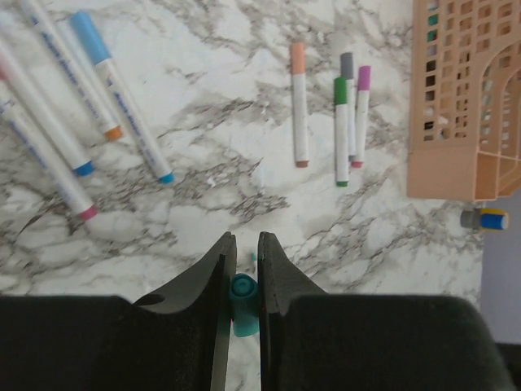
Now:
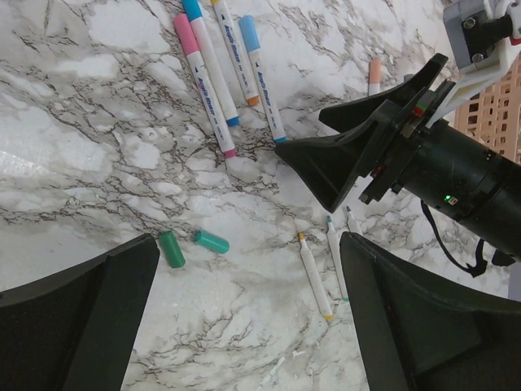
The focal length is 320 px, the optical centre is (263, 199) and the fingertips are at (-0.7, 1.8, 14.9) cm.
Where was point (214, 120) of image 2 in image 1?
[49, 175]
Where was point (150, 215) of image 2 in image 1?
out of view
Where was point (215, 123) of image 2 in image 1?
[52, 179]
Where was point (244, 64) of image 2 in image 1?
[86, 86]
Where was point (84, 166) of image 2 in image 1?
out of view
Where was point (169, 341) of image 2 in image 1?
out of view
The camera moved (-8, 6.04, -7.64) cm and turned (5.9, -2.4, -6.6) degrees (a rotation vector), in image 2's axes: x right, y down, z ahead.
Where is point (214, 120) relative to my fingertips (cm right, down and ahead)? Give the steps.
Same point in image 1: (49, 175)
Lens distortion: small
Without the rotation = (49, 175) rotated by (-5.9, 2.4, 6.6) degrees = (71, 185)
Parallax in x = 71 − 214 = -143 px
Pixels from centre = 71 − 263 = -192 px
Depth = (focal length × move right − pixels from centre × move ahead) ÷ parallax = (320 × (-8) − (-192) × (-7.64)) ÷ (-143) = (-2560 − 1466.88) ÷ (-143) = -4026.88 ÷ (-143) = 28.2 cm
Right of the camera = (x − centre x) × depth ÷ focal length = (214 − 263) × 28.2 ÷ 320 = -4.3 cm
Down from the camera = (y − centre y) × depth ÷ focal length = (120 − 199) × 28.2 ÷ 320 = -7.0 cm
From the fingertips = (right, down, depth) − fingertips = (-4.3, -7.0, 28.2) − (-0.7, 1.8, 14.9) = (-3.6, -8.8, 13.3) cm
Between the fingers? no
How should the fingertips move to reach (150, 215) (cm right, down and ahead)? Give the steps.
Same point in image 1: out of view, so can't triangulate
Estimated depth ≈ 25.8 cm
Right of the camera = (x − centre x) × depth ÷ focal length = (150 − 263) × 25.8 ÷ 320 = -9.1 cm
Down from the camera = (y − centre y) × depth ÷ focal length = (215 − 199) × 25.8 ÷ 320 = 1.3 cm
From the fingertips = (right, down, depth) − fingertips = (-9.1, 1.3, 25.8) − (-0.7, 1.8, 14.9) = (-8.4, -0.5, 10.9) cm
Between the fingers? no
